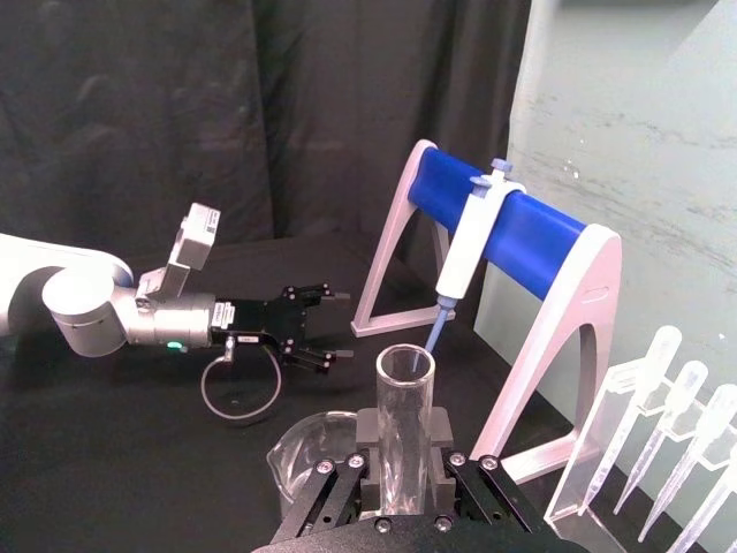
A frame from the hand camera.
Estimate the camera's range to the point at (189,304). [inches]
18.0 inches
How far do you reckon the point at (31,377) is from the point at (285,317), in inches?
12.9 inches
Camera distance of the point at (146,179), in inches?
30.3 inches
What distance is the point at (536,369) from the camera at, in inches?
14.6 inches
